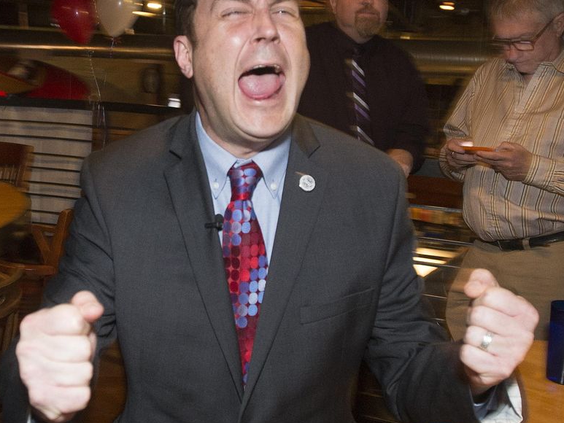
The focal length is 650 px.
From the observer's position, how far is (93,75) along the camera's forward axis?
13553 millimetres

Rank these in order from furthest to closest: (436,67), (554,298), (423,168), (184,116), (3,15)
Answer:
(3,15) > (436,67) > (423,168) > (554,298) > (184,116)

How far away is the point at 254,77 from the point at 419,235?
3687 millimetres

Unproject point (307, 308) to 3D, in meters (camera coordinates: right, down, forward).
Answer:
(0.05, 0.19, 1.26)

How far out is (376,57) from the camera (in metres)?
2.81

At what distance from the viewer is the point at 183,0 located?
1511 mm

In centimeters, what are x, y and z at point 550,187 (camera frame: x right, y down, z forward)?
(98, -9, 232)

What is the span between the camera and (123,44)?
1186 cm

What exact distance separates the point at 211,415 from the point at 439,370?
1.42ft

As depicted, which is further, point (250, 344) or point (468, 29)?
point (468, 29)

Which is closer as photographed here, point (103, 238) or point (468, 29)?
point (103, 238)

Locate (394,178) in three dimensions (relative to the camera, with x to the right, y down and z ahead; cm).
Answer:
(25, -7, 144)

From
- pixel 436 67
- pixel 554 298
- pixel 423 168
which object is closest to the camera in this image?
pixel 554 298

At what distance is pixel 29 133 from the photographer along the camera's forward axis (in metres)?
7.18

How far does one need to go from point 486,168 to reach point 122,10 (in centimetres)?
471

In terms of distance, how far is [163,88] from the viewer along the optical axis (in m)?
12.7

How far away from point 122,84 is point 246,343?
12.8 meters

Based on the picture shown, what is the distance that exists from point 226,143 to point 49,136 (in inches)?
240

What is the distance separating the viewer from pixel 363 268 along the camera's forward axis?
1325 millimetres

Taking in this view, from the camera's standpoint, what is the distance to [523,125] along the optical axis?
2.51 m

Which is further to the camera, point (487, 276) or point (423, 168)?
point (423, 168)

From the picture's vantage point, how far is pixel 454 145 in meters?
2.48

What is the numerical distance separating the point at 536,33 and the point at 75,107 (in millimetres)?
5426
